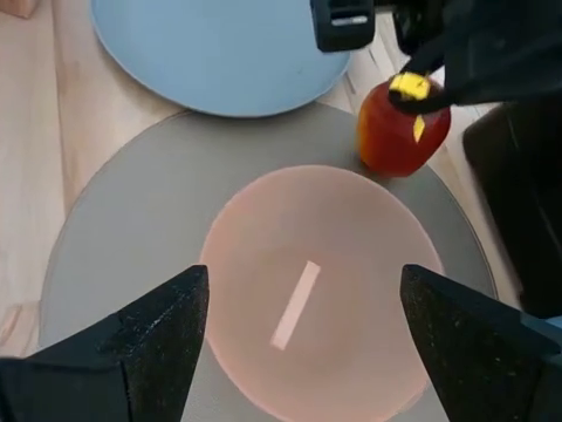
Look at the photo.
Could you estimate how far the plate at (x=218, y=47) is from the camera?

approx. 377 mm

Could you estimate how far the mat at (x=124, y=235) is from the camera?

approx. 293 mm

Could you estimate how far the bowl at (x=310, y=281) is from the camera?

approx. 311 mm

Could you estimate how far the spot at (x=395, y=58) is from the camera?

approx. 442 mm

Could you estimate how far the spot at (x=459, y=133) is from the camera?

approx. 426 mm

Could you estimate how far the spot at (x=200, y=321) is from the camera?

approx. 95 mm

